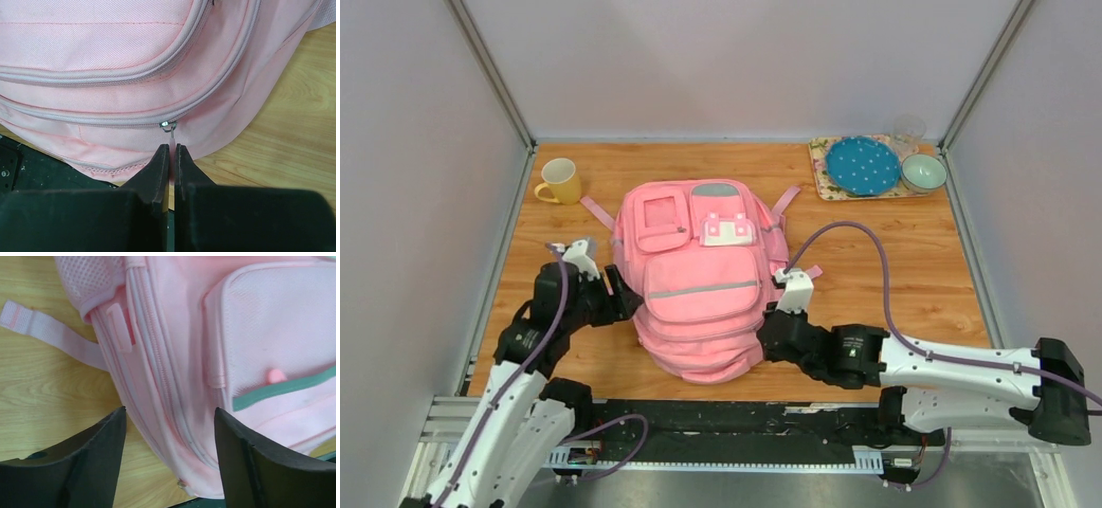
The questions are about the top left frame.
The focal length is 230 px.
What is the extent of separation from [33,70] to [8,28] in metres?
0.036

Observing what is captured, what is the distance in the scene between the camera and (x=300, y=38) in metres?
0.209

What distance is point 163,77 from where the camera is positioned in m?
0.141

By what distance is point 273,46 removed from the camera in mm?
184

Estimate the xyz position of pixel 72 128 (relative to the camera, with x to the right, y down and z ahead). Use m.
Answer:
(-0.085, 0.003, 0.201)

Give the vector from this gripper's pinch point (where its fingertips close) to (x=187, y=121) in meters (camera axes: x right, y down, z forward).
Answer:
(0.019, -0.021, 0.025)

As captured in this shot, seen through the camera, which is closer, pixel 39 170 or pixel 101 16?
pixel 101 16

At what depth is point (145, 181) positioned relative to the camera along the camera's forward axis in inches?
3.40

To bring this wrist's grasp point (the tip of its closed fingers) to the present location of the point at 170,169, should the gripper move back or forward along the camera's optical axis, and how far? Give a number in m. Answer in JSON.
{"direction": "back", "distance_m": 0.041}

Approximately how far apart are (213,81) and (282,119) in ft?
0.430

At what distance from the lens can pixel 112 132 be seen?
182 millimetres

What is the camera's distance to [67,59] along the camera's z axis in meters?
0.145

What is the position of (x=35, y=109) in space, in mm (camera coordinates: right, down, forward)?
(-106, -13, 181)

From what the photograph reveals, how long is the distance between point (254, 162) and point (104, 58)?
0.617 ft

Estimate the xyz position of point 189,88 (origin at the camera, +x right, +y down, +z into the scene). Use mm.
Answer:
(14, -24, 145)

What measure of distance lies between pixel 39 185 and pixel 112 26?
29.7cm

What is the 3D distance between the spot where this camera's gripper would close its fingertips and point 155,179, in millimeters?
61

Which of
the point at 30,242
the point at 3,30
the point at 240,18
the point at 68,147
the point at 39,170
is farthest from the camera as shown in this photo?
the point at 39,170

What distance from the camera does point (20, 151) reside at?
0.350 m

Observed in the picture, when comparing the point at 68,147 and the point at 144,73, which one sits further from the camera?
the point at 68,147

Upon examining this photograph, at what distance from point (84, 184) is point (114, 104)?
199 millimetres

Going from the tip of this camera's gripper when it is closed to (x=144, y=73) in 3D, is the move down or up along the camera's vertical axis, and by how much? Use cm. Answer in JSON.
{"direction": "up", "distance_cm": 4.8}

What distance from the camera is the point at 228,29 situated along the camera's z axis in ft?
0.440

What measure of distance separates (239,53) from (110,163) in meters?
0.142

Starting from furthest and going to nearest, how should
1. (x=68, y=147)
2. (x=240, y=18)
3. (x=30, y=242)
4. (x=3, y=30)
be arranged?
(x=68, y=147), (x=3, y=30), (x=240, y=18), (x=30, y=242)

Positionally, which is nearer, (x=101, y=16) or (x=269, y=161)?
(x=101, y=16)

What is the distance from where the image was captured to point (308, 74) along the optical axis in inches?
8.83
